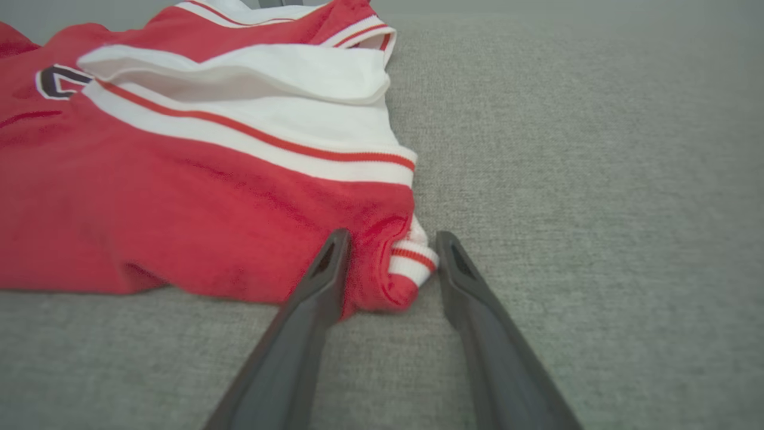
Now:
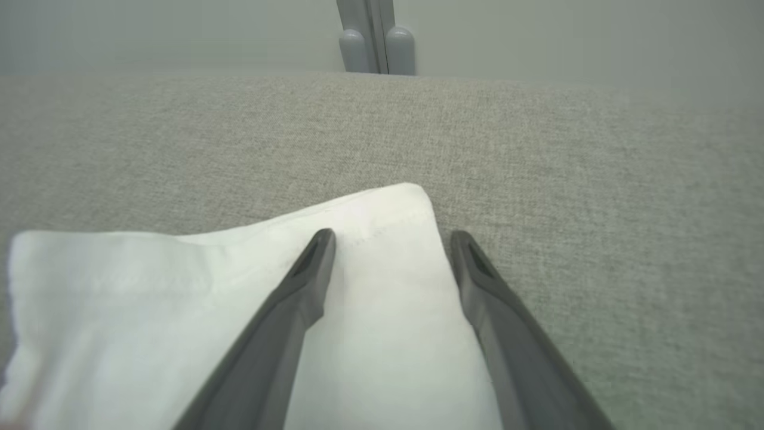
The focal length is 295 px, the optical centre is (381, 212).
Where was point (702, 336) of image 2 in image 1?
[435, 42]
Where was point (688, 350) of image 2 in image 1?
[427, 45]
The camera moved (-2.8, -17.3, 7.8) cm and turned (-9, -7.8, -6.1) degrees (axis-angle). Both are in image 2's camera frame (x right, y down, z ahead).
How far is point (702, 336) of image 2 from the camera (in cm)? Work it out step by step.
Same point in image 1: (435, 42)
Lens distortion: too large to triangulate
Depth by eye ~ 8.7 cm
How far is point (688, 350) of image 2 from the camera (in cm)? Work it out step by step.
Same point in image 1: (427, 45)
Lens distortion: too large to triangulate
Depth by eye ~ 8.6 cm
